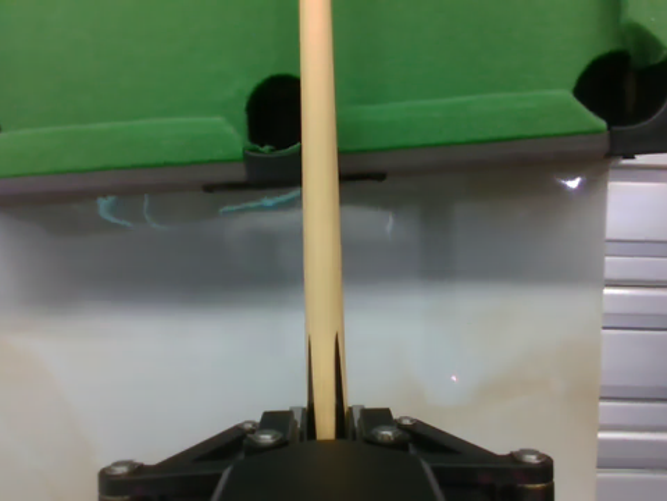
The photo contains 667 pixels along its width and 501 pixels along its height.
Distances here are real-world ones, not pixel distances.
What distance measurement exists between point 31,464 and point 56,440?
0.065ft

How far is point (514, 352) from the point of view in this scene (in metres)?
0.341

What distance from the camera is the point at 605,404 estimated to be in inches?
13.55

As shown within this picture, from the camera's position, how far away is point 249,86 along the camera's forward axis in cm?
28.0

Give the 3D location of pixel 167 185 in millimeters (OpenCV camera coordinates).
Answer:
(-73, -29, 277)

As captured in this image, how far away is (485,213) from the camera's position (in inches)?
13.20

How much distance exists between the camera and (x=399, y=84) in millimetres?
276

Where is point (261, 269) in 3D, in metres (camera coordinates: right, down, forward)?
(-0.039, 0.010, 0.341)

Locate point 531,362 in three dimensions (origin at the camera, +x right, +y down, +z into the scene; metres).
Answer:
(0.107, 0.061, 0.341)

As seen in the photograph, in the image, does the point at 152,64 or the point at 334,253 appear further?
the point at 152,64

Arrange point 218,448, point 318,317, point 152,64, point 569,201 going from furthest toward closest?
point 569,201 > point 152,64 > point 318,317 > point 218,448

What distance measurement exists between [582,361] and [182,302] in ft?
0.720

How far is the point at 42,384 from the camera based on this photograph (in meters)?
0.349

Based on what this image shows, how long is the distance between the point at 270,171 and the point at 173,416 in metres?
0.162

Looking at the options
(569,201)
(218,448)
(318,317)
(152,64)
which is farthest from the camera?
(569,201)

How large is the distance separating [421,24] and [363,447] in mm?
207

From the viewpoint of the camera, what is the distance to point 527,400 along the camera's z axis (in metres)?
0.343

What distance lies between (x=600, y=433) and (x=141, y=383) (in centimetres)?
25.4

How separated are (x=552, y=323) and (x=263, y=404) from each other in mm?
163

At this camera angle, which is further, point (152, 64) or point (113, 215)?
point (113, 215)

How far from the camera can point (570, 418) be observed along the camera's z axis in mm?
344

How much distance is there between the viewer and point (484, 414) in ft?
1.129
